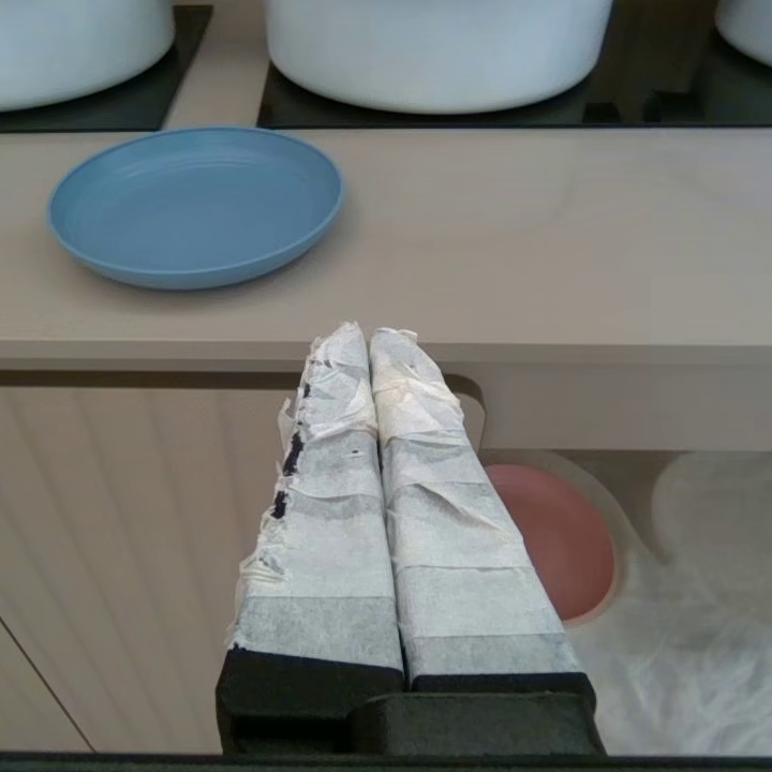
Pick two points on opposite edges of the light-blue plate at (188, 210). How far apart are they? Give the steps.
Physical span ~ 19.5 cm
Edge pixels: (48, 221), (344, 198)
Span in the image = sqrt((344 - 48)**2 + (221 - 198)**2) = 297 px
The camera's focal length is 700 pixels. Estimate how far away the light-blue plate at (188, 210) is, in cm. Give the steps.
Depth = focal length * physical span / span in the image = 700 * 19.5 / 297 = 46.0 cm
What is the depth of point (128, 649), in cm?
66.7
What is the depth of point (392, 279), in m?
0.444
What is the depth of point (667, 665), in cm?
71.8
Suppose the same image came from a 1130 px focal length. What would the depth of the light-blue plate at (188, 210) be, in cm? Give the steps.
Depth = focal length * physical span / span in the image = 1130 * 19.5 / 297 = 74.2 cm
